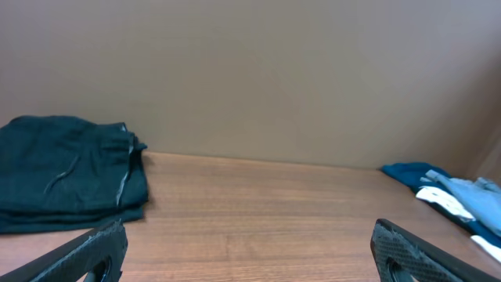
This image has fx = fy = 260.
**how far ahead of the gripper tips is the navy garment at (x=73, y=186) along its axis
Reply in plain English.**
Around 25.0 cm to go.

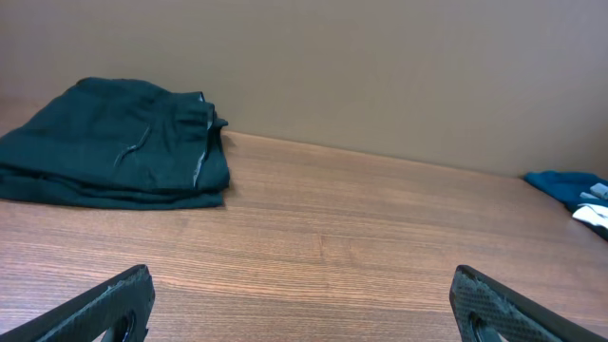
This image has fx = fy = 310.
**how far ahead of the gripper tips is the navy garment at (x=117, y=148) along its axis
Reply in plain English.**
Around 31.7 cm to go.

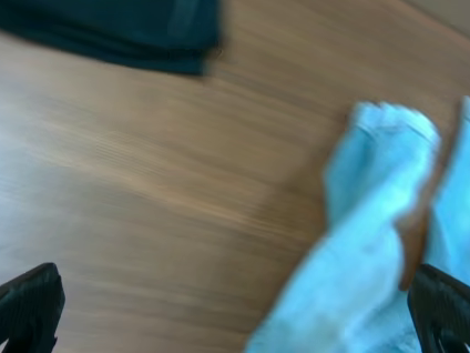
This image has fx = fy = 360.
**how far ahead of the gripper tips is the navy garment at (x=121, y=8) along its axis
Reply in plain English.**
Around 27.1 cm to go.

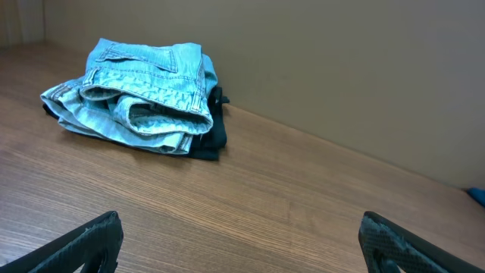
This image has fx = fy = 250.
**how far ahead of the gripper tips is the navy garment at (x=208, y=143) along its axis
Reply in plain English.**
Around 29.2 cm to go.

